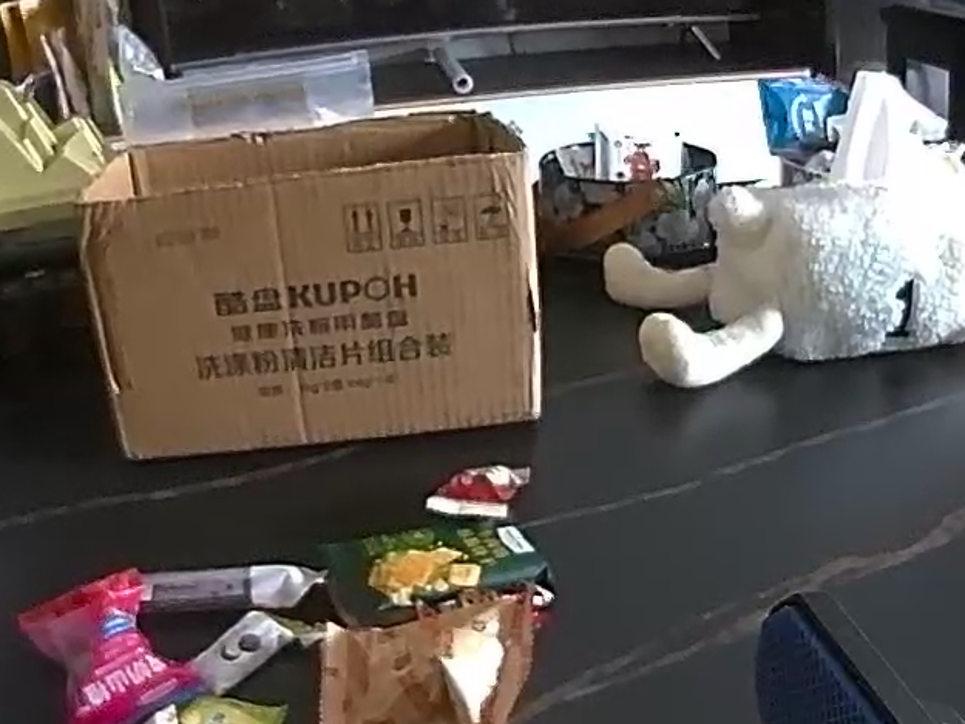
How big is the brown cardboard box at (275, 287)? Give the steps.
Real size ≈ 22.9 cm
Edge pixels: (91, 306), (535, 262)
Size in the image = √((535 − 91)² + (306 − 262)²) = 446 px
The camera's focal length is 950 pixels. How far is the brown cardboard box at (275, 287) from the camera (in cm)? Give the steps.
Depth = focal length × real size / size in the image = 950 × 22.9 / 446 = 48.8 cm
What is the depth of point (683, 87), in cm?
161.4
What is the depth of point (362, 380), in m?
0.501
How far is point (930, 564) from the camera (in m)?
0.363
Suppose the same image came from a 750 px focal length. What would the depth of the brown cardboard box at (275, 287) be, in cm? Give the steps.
Depth = focal length × real size / size in the image = 750 × 22.9 / 446 = 38.5 cm
